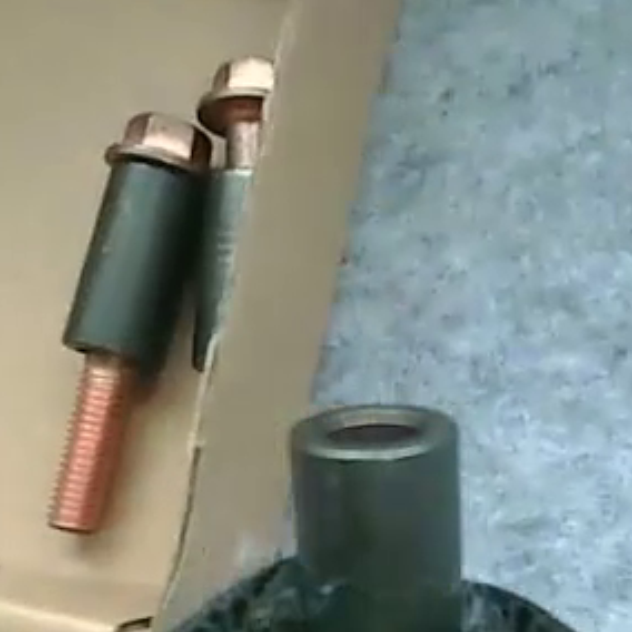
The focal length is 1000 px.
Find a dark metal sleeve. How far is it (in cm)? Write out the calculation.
Location: (374, 470)
Edge pixels: (305, 583), (458, 572)
Size in pixels = √((458 − 305)² + (583 − 572)²) = 153 px
Physical size ≈ 1.6 cm
Depth = focal length × physical size / size in pixels = 1000 × 1.6 / 153 = 10.5 cm
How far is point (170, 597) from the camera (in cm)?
13.2
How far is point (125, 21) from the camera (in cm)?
20.2
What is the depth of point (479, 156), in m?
0.186
